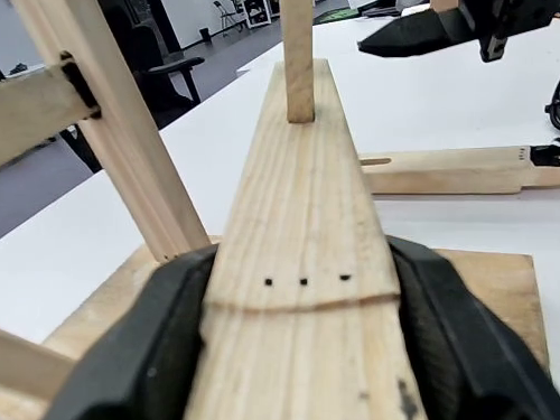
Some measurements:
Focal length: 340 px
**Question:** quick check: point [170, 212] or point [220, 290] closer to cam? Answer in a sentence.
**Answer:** Point [220, 290] is nearer the lens.

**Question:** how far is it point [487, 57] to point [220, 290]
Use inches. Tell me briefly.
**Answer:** ~9.3 inches

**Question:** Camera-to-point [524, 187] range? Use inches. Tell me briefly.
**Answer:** 9.5 inches.

